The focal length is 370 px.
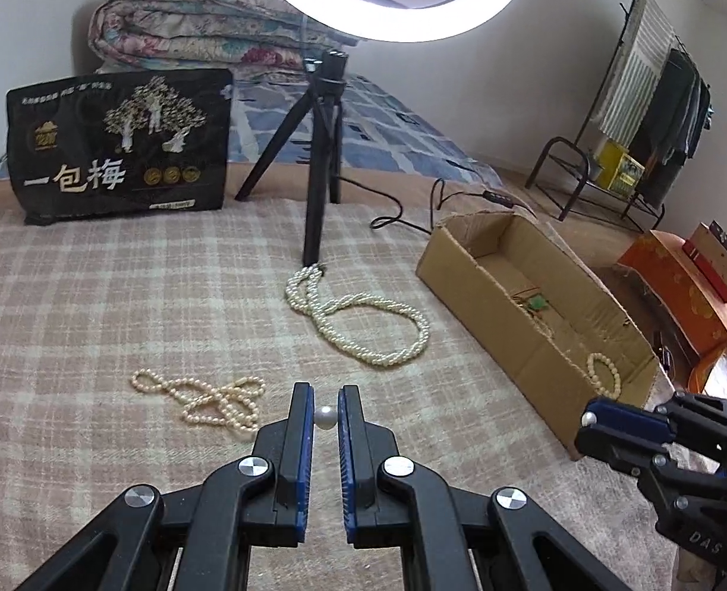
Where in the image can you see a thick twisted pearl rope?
[358,320]

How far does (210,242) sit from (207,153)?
90mm

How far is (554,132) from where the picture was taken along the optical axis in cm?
193.4

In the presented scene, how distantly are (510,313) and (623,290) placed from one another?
5.153 feet

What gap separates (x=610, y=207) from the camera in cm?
242.5

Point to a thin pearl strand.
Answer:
(209, 400)

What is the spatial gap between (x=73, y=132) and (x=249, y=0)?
0.74 m

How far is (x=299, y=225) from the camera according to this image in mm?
378

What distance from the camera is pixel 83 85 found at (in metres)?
0.22

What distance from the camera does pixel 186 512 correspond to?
6.2cm

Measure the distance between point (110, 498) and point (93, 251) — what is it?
0.22 metres

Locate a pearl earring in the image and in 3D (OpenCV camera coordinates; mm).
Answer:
(325, 418), at (-12, 40, 115)

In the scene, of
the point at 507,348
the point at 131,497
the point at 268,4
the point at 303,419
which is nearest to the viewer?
the point at 131,497

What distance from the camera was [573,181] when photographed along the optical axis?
2.15 m

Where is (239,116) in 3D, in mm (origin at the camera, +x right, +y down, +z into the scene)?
(-233, -352, 624)

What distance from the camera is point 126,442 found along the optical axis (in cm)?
17.0

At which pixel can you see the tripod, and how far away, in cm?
(322, 165), 31.3 cm

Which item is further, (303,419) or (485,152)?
(485,152)

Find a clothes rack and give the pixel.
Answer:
(643, 123)

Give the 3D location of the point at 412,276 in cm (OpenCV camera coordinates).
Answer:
(5.0, -2.0, 37.2)

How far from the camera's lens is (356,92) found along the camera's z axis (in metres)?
1.07

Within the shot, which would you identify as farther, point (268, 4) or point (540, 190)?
point (540, 190)
